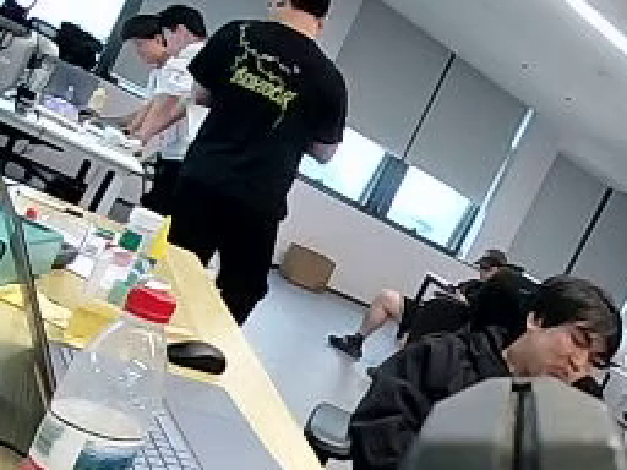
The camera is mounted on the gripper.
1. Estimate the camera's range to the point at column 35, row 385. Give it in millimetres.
698
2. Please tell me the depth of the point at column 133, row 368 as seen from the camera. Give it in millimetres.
468
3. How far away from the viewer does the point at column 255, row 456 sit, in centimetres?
73.7
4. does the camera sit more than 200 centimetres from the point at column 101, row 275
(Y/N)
N
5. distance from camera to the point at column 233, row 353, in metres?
0.991
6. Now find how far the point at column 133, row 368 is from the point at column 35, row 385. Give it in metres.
0.268
